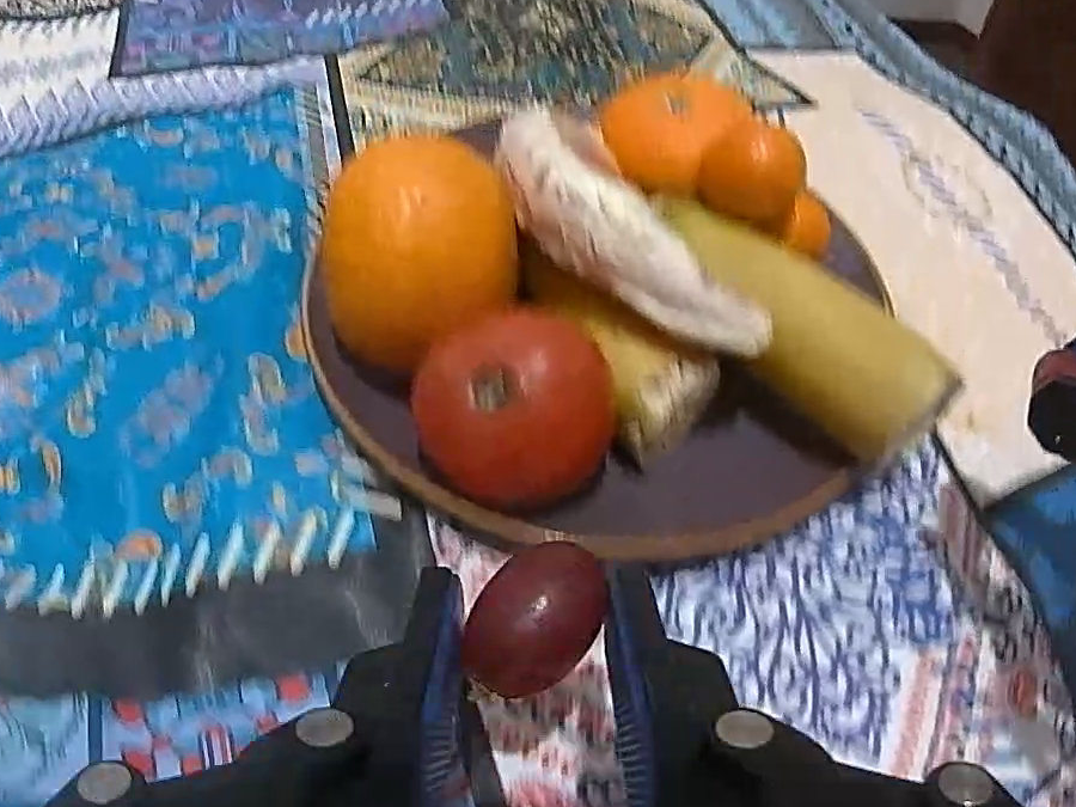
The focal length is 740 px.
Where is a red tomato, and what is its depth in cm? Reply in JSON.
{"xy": [513, 401], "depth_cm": 16.4}
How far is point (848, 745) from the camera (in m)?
0.161
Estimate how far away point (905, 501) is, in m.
0.206
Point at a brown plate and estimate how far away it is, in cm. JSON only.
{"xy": [752, 470], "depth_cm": 20.5}
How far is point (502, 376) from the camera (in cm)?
16.5
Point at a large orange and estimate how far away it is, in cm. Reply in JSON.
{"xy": [420, 222], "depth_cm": 17.7}
